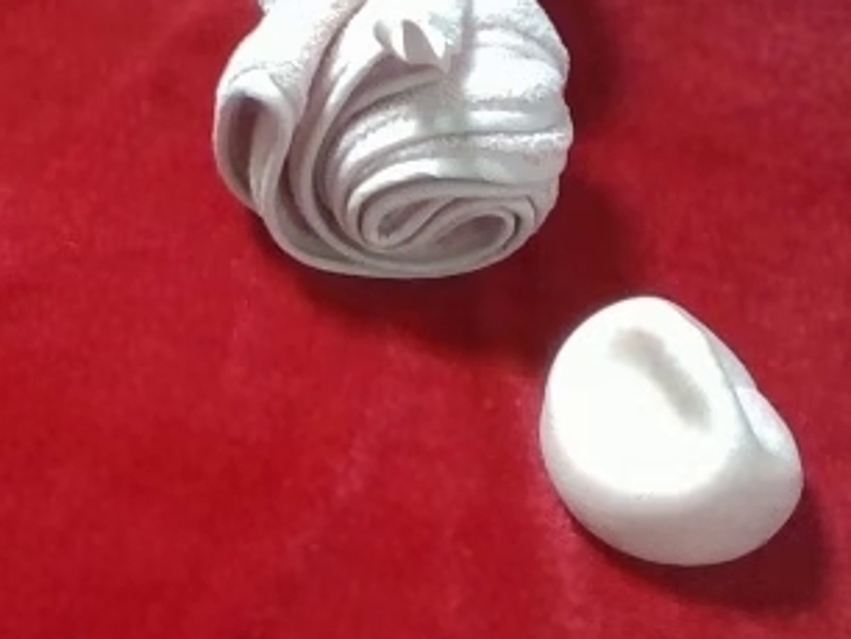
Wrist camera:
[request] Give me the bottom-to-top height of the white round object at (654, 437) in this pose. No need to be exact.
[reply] Roughly 51mm.
